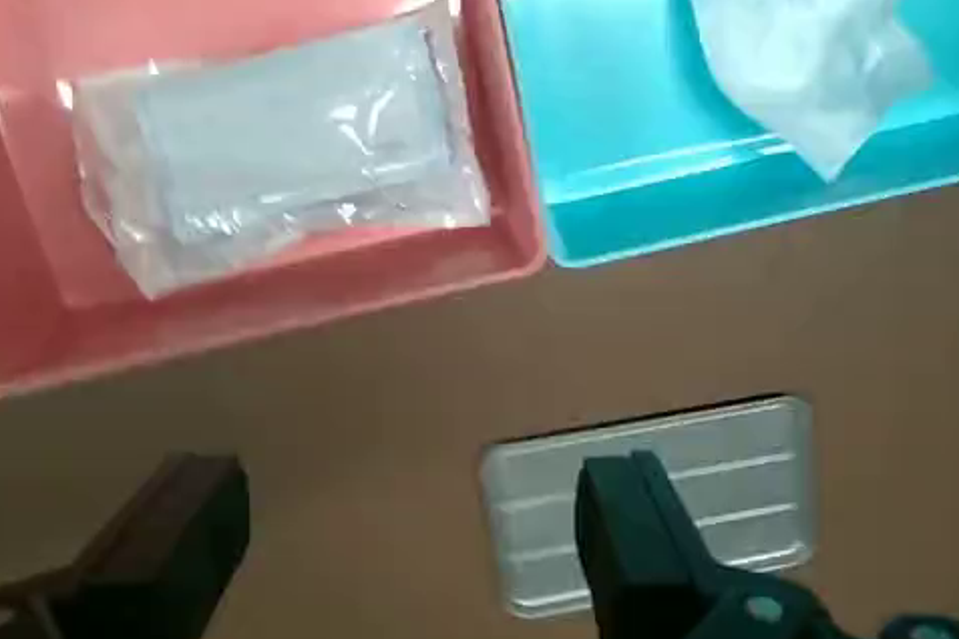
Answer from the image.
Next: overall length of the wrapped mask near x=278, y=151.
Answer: It measures roughly 25.4 centimeters.
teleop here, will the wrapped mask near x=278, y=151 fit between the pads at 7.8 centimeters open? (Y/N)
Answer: N
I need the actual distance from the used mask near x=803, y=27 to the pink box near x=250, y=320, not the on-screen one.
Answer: It's about 37.3 centimeters.
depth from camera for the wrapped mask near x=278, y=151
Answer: The depth is 46.3 centimeters.
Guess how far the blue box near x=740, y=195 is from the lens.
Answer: The blue box near x=740, y=195 sits about 46.7 centimeters away.
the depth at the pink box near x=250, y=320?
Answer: I'd estimate 43.5 centimeters.
